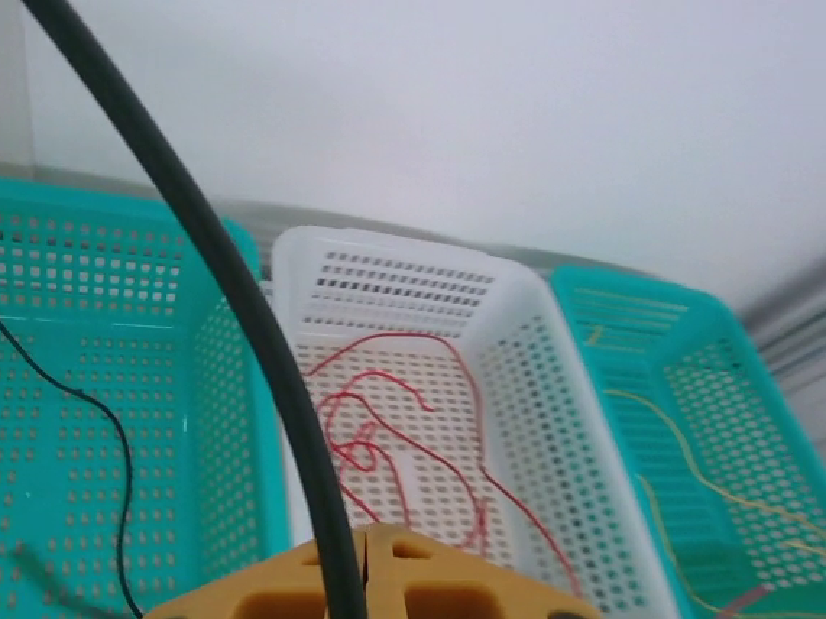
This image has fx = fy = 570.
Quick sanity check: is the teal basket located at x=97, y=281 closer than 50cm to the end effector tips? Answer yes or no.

yes

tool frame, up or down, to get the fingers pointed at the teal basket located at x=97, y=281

down

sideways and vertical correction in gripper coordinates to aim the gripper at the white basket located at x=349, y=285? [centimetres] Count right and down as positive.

[-1.1, 9.8]

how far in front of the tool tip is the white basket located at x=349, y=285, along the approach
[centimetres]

39.3

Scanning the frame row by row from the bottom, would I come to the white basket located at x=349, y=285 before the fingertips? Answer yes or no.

no

